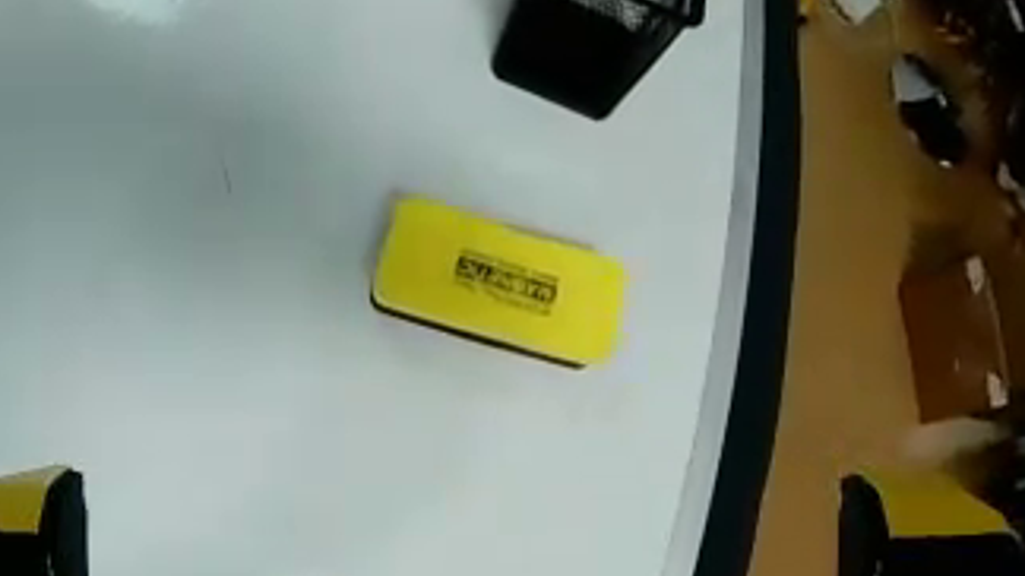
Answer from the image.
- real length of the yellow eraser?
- 10.9 centimetres
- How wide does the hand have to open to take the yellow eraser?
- 4.9 centimetres
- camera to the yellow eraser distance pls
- 28.4 centimetres
